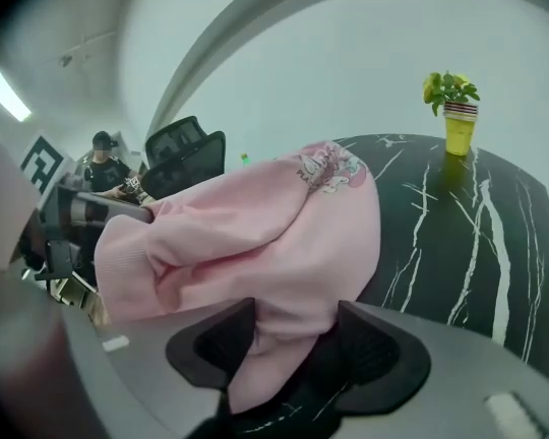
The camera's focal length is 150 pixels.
Operator: Is the surface at (394, 208) less than 7 cm out from the lens?
[a] Yes
[b] No
Robot: b
Operator: Which lies at a shorter distance from the camera: the surface at (431, 275) or the surface at (342, 98)?
[a] the surface at (431, 275)
[b] the surface at (342, 98)
Robot: a
Operator: Tell me which of the surface at (234, 145) and the surface at (235, 238) sits nearer to the lens.
[a] the surface at (235, 238)
[b] the surface at (234, 145)
Robot: a
